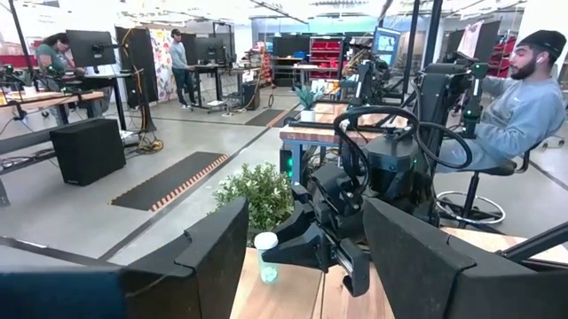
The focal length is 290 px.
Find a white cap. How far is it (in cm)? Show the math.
Position in the image: (267, 238)
Endpoints: (254, 241), (278, 241)
Size in the image = 278 - 254 = 24 px
True size: about 3.0 cm
Distance from the camera = focal length * true size / size in the image = 290 * 3.0 / 24 = 36.2 cm
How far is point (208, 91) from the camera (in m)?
6.07
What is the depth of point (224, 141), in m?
4.16
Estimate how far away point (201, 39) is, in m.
5.37
